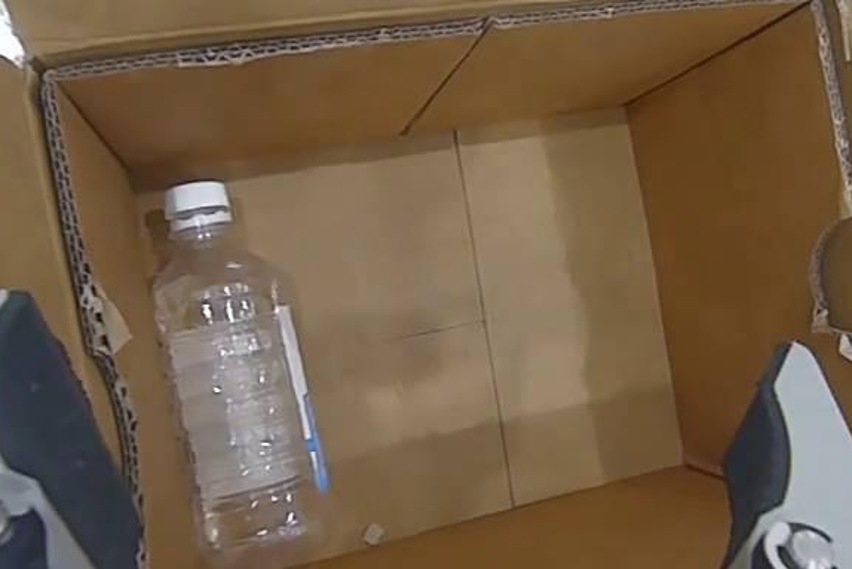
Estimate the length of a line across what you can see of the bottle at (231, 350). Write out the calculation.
Actual size ≈ 18.3 cm
Edges: (198, 182), (275, 568)
Apparent size = √((275 − 198)² + (568 − 182)²) = 394 px
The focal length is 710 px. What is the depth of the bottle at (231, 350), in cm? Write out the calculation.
Distance = focal length × actual size / apparent size = 710 × 18.3 / 394 = 33.0 cm
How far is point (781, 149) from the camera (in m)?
0.315
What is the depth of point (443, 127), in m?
0.389
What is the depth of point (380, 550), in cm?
38.1
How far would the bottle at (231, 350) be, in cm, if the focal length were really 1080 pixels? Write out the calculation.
Distance = focal length × actual size / apparent size = 1080 × 18.3 / 394 = 50.2 cm
